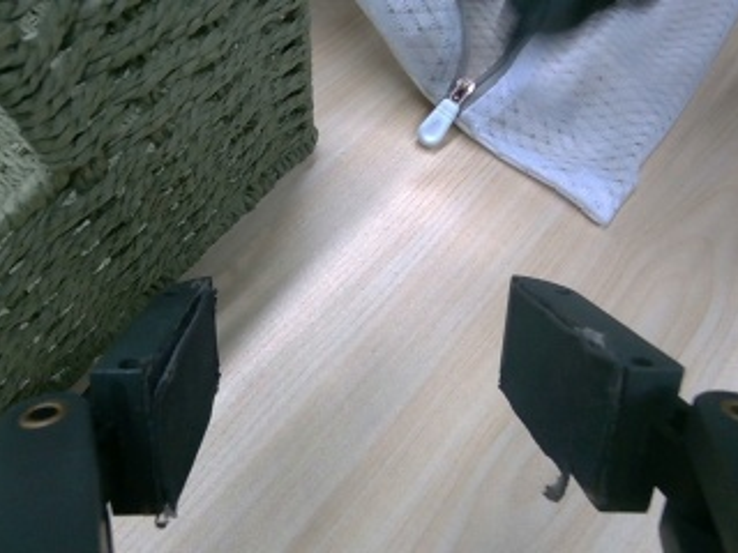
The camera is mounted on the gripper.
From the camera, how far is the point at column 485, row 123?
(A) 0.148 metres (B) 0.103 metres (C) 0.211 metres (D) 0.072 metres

C

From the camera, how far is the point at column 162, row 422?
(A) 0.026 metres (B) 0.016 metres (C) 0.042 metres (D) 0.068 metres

D

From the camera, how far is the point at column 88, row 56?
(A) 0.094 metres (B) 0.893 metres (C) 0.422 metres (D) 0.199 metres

A

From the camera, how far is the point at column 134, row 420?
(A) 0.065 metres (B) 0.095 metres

A

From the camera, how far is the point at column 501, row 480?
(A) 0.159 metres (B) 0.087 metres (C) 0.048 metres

A

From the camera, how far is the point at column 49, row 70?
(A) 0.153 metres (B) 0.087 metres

B

